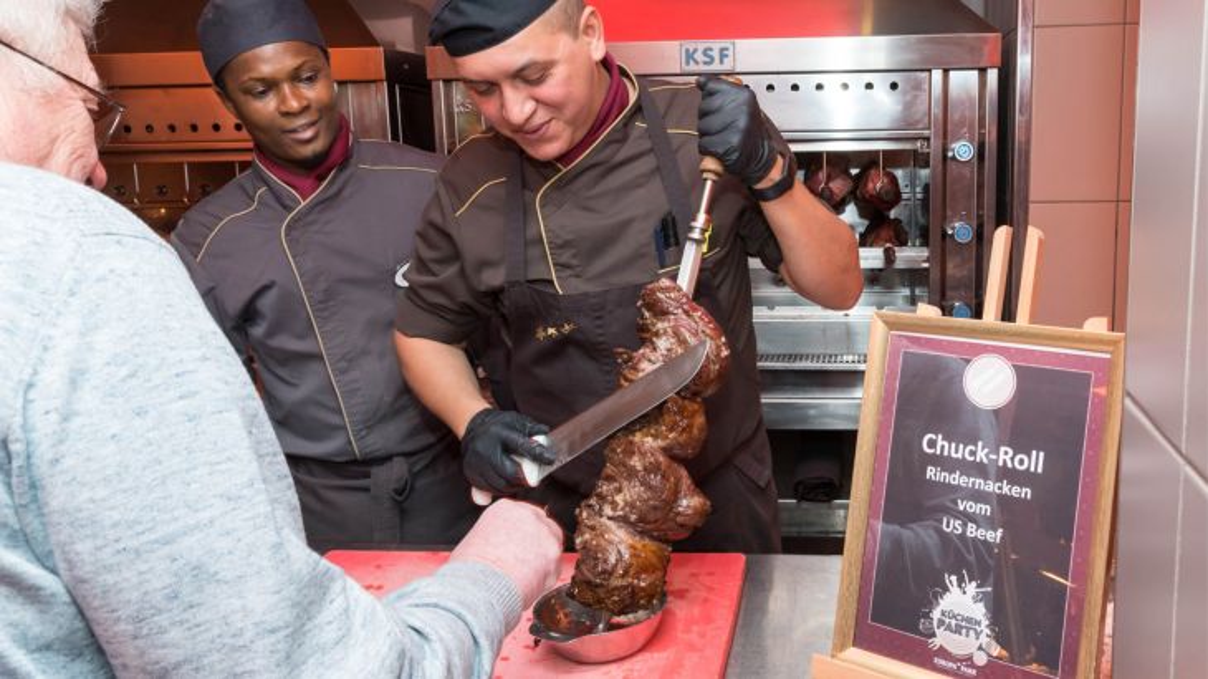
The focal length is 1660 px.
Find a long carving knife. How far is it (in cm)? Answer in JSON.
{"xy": [609, 414], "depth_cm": 211.5}
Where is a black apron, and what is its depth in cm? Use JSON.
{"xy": [596, 376], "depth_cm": 247.7}
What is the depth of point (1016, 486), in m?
1.72
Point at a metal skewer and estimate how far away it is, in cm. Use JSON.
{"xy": [699, 226], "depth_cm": 219.8}
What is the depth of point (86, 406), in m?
1.38
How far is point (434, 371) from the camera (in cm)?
255.1
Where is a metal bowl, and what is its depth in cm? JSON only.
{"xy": [591, 628], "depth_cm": 206.6}
